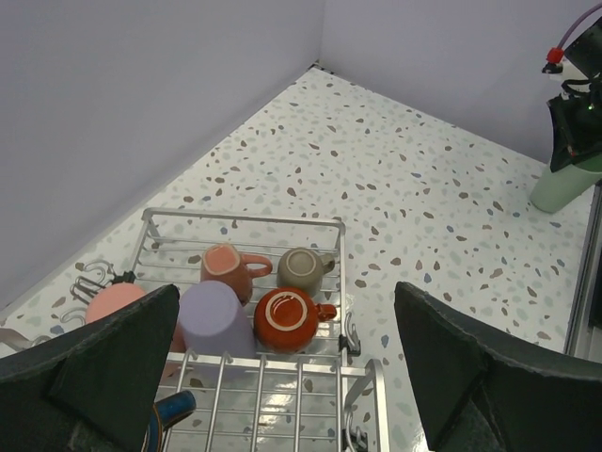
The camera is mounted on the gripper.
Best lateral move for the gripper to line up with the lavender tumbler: left.
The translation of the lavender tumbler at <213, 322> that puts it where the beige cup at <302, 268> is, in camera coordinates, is 84 millimetres to the right, 39 millimetres up and 128 millimetres forward.
